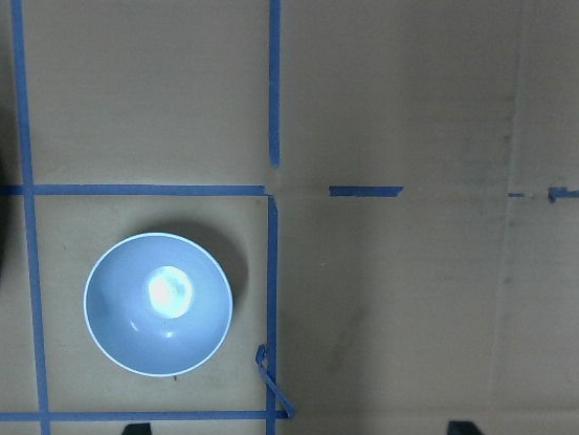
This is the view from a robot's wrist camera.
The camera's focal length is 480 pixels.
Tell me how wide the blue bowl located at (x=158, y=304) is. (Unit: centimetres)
Roughly 13.6 centimetres.
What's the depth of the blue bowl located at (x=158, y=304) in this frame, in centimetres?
Roughly 49.1 centimetres from the viewpoint.
